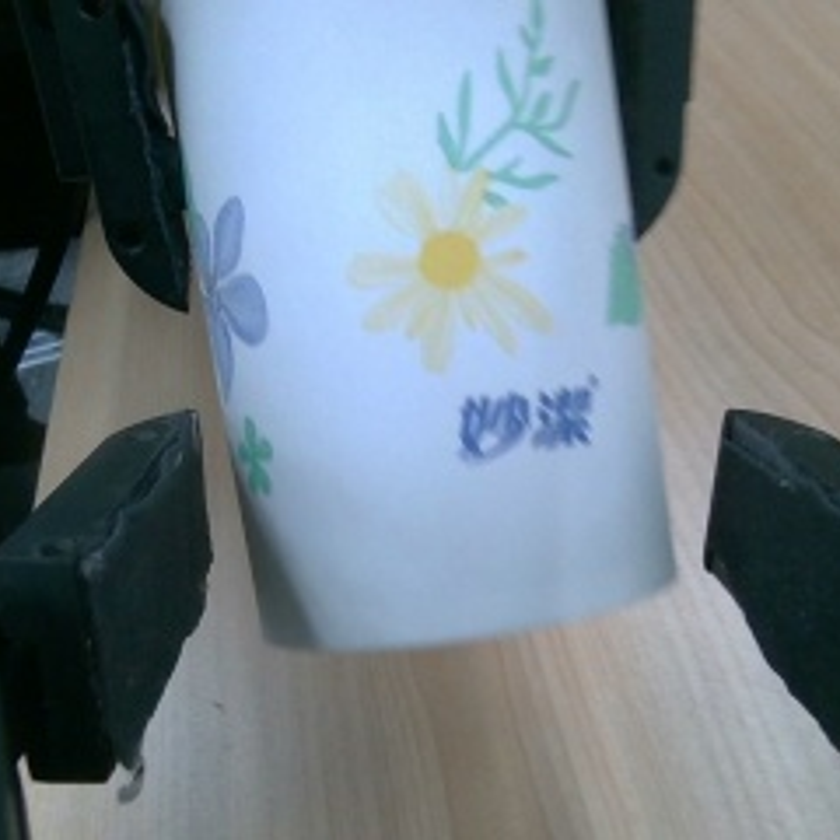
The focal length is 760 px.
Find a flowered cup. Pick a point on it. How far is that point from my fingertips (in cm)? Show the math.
Where the fingertips would meet: pixel (457, 463), depth: about 11.2 cm
Flowered cup: pixel (400, 127), depth: about 7.9 cm
Ahead = object depth - fingertip depth = 7.9 - 11.2 = -3.3 cm
Right of the fingertips: about -0.8 cm
Down from the fingertips: about -3.7 cm
Straight-line distance = sqrt(ahead^2 + right^2 + down^2) = sqrt((-3.3)^2 + (-0.8)^2 + (-3.7)^2) = 5.0 cm
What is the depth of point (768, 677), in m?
0.17
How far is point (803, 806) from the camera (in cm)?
15.7
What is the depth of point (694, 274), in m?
0.26
